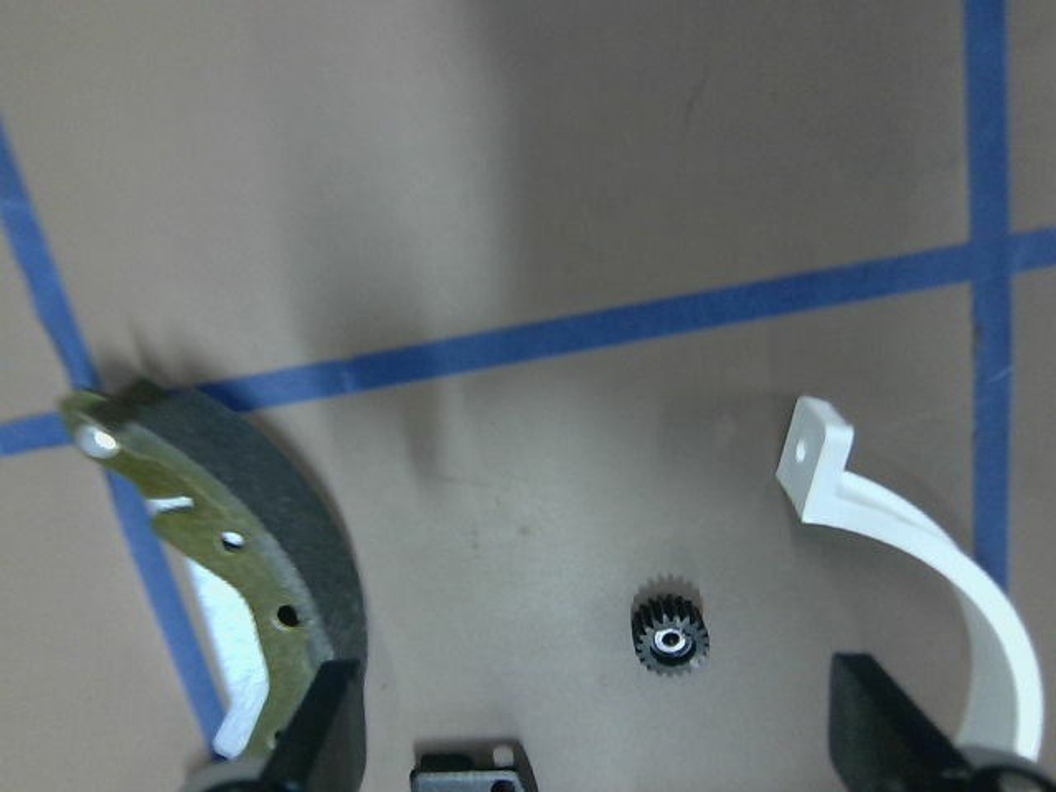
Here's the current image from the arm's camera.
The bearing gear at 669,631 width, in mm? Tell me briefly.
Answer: The bearing gear at 669,631 measures 22 mm across.
